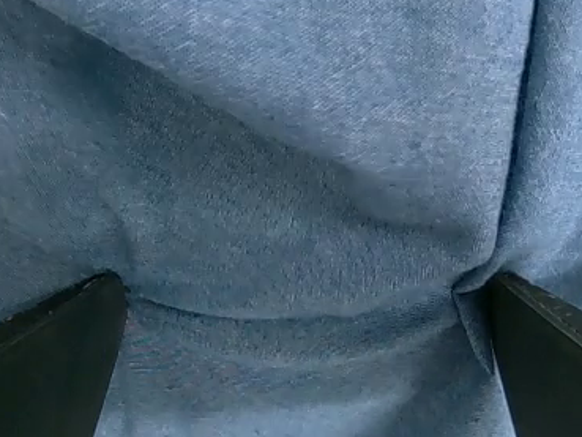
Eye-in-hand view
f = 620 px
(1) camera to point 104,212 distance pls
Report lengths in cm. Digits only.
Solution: 13
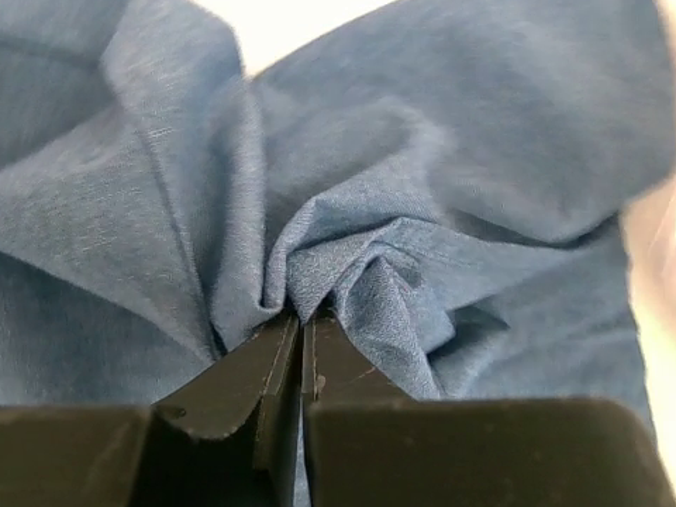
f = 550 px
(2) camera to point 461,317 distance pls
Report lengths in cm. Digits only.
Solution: 18
